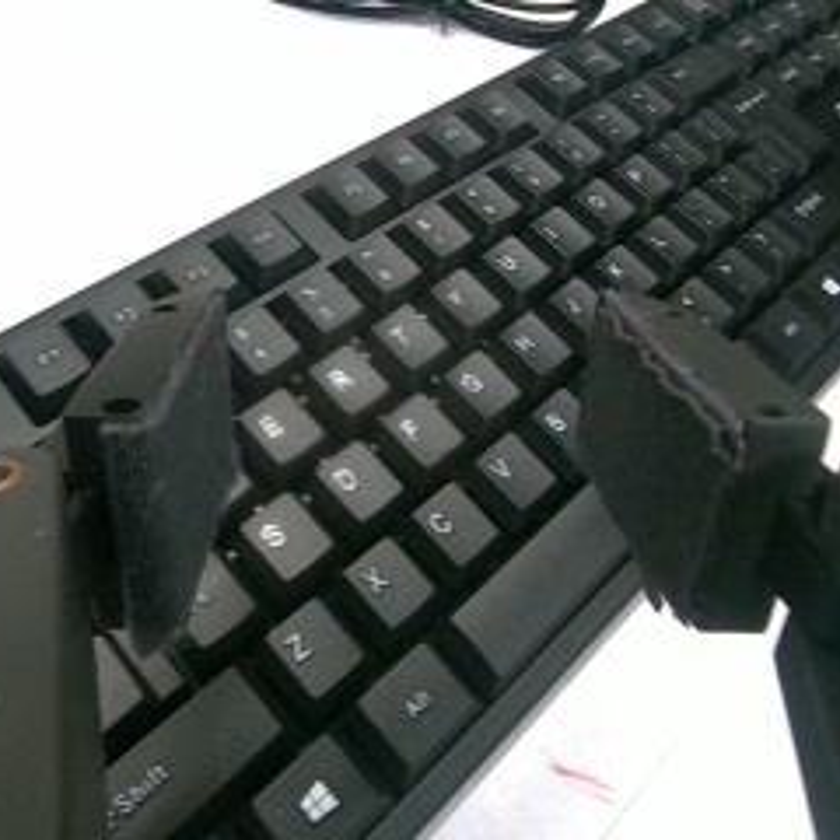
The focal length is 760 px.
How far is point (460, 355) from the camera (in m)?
0.18
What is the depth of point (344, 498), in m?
0.15
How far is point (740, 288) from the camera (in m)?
0.20
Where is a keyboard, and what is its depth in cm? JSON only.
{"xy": [736, 159], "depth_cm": 22.7}
